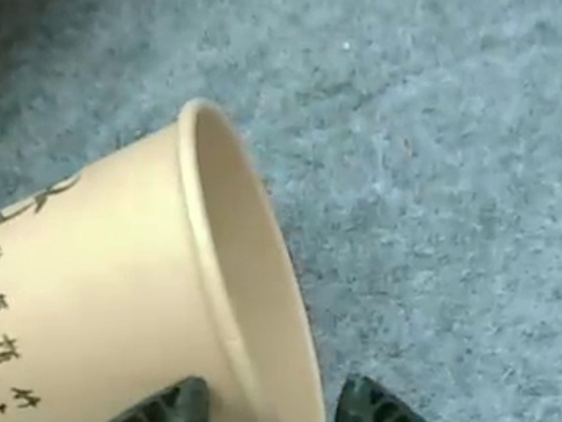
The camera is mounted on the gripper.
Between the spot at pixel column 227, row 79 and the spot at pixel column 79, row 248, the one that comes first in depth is the spot at pixel column 79, row 248.
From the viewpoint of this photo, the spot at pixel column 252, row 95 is 18.1 cm away.
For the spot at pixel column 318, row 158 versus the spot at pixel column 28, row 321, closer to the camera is the spot at pixel column 28, row 321.
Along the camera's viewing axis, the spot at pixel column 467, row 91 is 17.7 cm out.
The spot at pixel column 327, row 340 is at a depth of 17.3 cm.
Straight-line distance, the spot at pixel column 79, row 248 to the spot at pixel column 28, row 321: 1.6 cm.
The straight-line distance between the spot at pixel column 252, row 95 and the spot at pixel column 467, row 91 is 5.1 cm.
